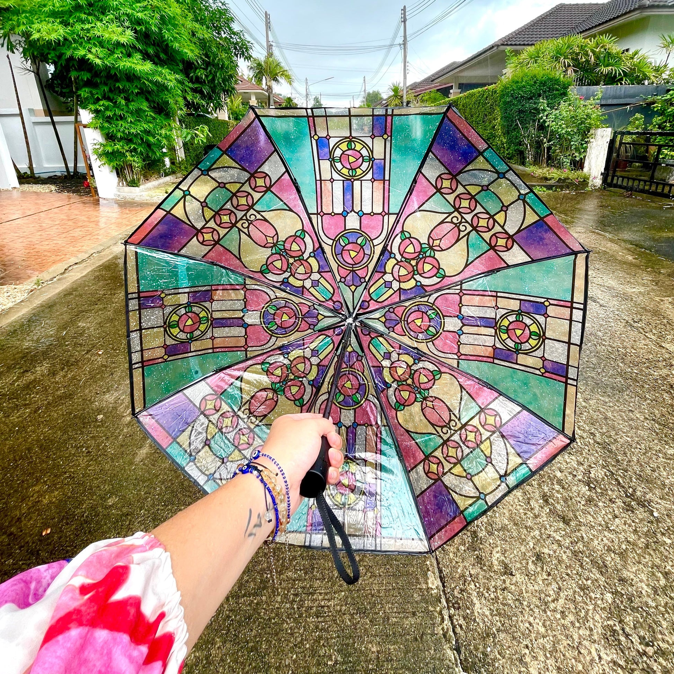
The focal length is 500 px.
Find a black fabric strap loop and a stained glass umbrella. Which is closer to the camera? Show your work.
Black fabric strap loop: pixel (346, 542), depth ≈ 76.7 cm
Stained glass umbrella: pixel (372, 272), depth ≈ 96.9 cm
Depths: 76.7 < 96.9
Closer: black fabric strap loop
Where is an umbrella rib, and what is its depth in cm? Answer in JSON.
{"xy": [395, 439], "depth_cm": 94.8}
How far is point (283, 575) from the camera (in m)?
1.10
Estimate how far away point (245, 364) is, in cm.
100.5
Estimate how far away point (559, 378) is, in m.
0.89
